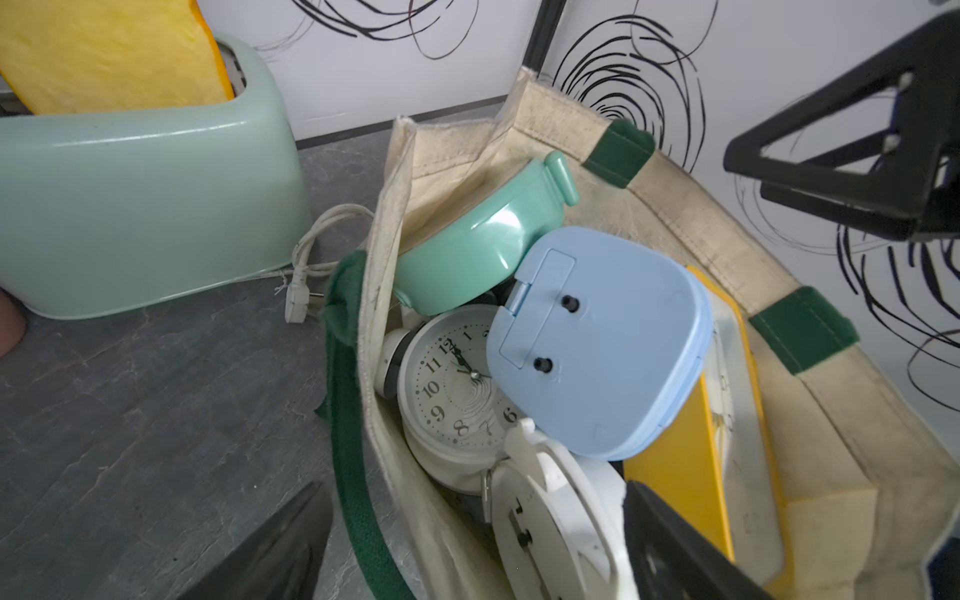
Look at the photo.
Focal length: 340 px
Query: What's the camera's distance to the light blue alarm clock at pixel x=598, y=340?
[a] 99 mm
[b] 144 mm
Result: b
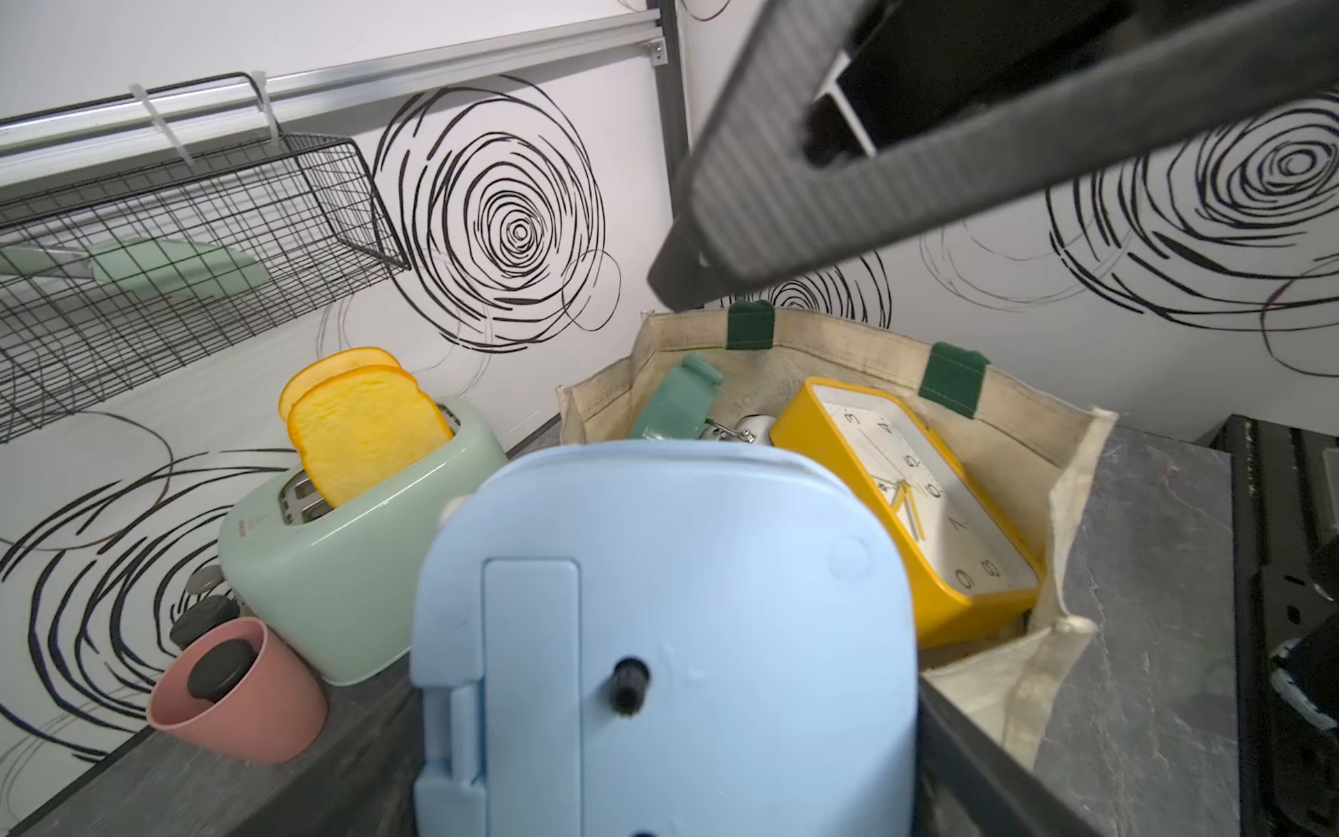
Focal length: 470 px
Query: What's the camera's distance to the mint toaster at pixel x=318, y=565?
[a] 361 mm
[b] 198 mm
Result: a
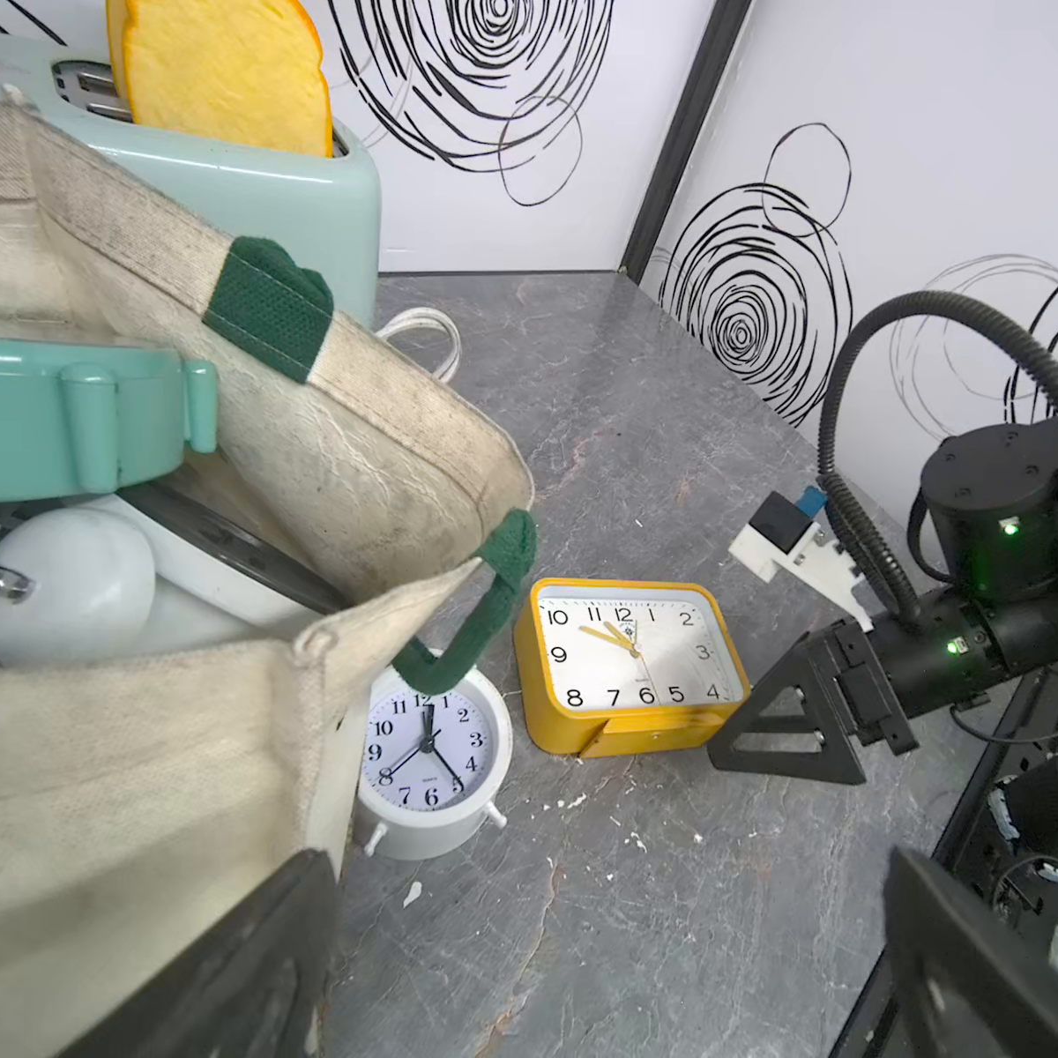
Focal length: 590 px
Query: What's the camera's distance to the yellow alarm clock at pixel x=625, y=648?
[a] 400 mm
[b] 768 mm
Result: a
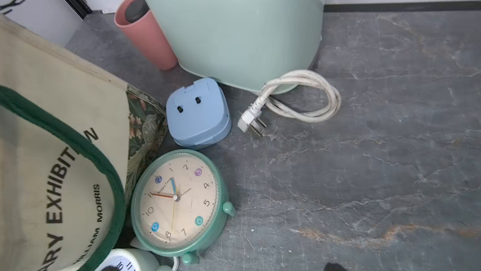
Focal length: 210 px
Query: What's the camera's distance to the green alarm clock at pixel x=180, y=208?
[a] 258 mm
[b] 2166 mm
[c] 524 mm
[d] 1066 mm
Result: a
